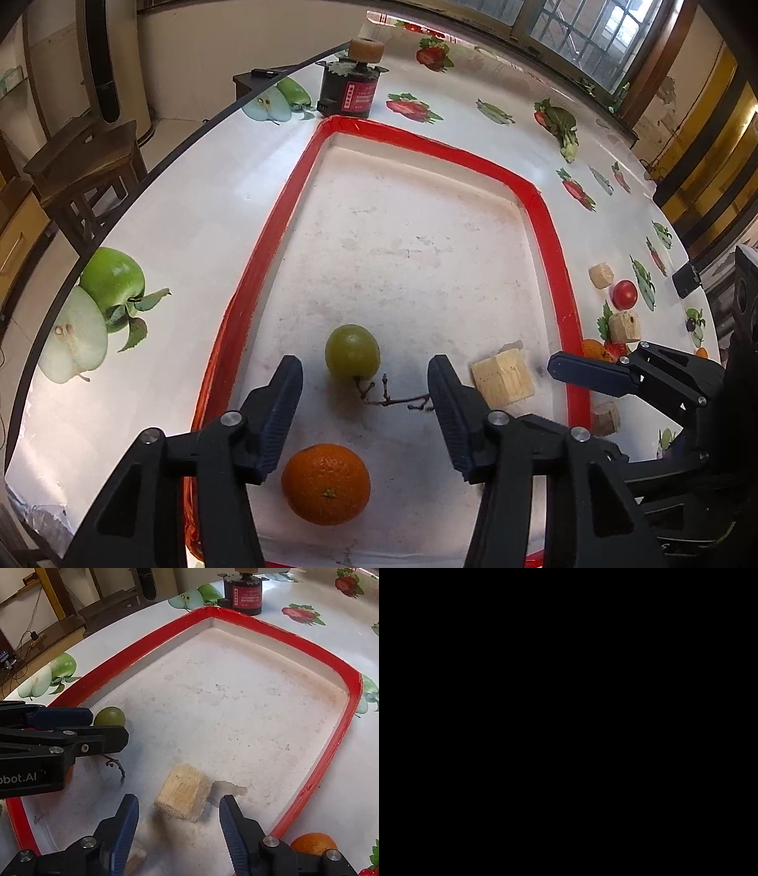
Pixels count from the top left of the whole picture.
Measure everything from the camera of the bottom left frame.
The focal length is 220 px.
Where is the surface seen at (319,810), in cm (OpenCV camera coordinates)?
(9.3, 6.0, 12.7)

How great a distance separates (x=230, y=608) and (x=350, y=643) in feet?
0.608

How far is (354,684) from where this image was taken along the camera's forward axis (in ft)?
0.545

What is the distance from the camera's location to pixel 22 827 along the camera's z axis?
11.7cm

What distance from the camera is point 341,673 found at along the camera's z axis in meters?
0.180

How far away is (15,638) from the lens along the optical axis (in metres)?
1.409

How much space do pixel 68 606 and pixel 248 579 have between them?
1904 mm

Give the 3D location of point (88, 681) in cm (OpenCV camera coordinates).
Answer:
(-9.9, -4.2, 20.1)

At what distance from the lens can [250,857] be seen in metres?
0.068

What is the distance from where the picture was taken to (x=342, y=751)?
0.497 feet

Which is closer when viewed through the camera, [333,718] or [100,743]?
[100,743]

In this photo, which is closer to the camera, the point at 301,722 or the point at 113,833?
the point at 113,833

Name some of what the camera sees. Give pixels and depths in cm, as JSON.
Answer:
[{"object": "pale wooden cube", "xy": [182, 799], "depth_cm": 12.0}]

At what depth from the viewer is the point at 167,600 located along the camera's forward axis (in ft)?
1.022

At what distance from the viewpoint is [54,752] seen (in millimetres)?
78

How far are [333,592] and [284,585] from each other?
127 mm

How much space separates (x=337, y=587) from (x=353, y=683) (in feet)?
1.311
